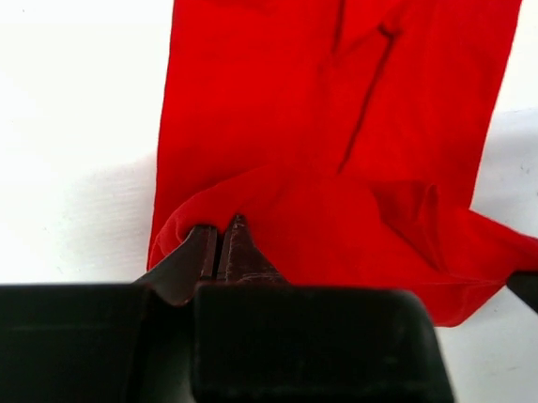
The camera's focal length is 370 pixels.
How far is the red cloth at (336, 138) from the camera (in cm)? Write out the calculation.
Actual size ≈ 24.2 cm
Opposite edges: (160, 138), (484, 138)
Size in pixels = 484 - 160 = 324 px
Depth = focal length × actual size / size in pixels = 370 × 24.2 / 324 = 27.6 cm
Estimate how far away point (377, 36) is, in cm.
25.3
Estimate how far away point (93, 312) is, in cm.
3.3
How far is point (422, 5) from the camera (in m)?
0.255
